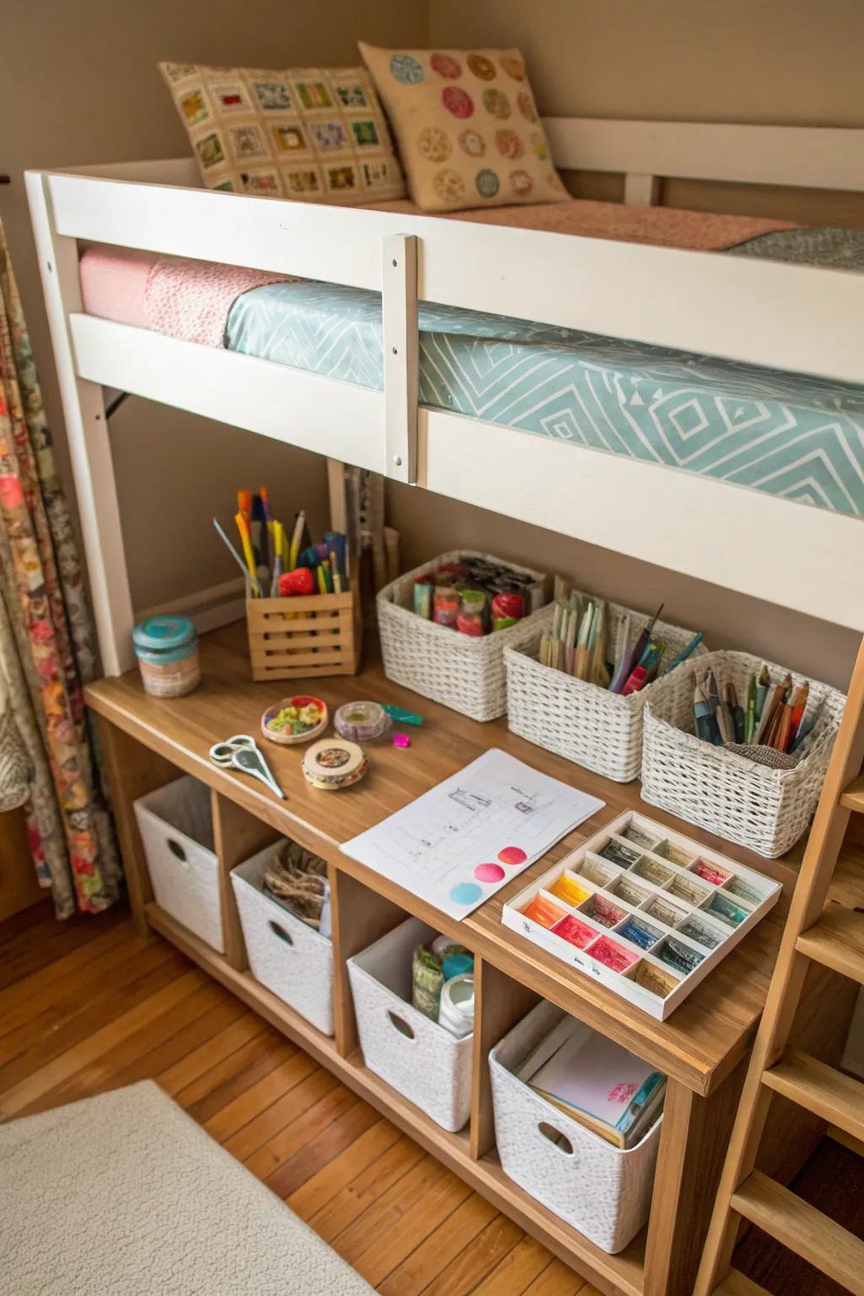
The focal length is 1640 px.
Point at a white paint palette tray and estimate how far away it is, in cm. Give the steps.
Pixel: (641, 911)
Edge pixels: (504, 911), (776, 901)
Size in pixels = √((776 - 504)² + (911 - 901)²) = 272 px
True size ≈ 34.5 cm
Depth = focal length × true size / size in pixels = 1640 × 34.5 / 272 = 208.0 cm
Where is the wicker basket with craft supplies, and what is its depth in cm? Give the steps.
Pixel: (743, 769)
Edge pixels: (648, 701), (819, 790)
Size in pixels = √((819 - 648)² + (790 - 701)²) = 193 px
True size ≈ 26.0 cm
Depth = focal length × true size / size in pixels = 1640 × 26.0 / 193 = 220.9 cm
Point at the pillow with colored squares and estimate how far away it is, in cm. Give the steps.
Pixel: (287, 131)
Edge pixels: (175, 103), (398, 162)
Size in pixels = √((398 - 175)² + (162 - 103)²) = 231 px
True size ≈ 34.3 cm
Depth = focal length × true size / size in pixels = 1640 × 34.3 / 231 = 243.5 cm
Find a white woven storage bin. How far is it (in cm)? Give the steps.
Pixel: (559, 1170)
Edge pixels: (495, 1046), (629, 1240)
Size in pixels = √((629 - 495)² + (1240 - 1046)²) = 236 px
True size ≈ 31.0 cm
Depth = focal length × true size / size in pixels = 1640 × 31.0 / 236 = 215.4 cm
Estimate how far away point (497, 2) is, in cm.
268.4
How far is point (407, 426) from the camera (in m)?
1.99
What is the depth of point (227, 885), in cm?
255.1
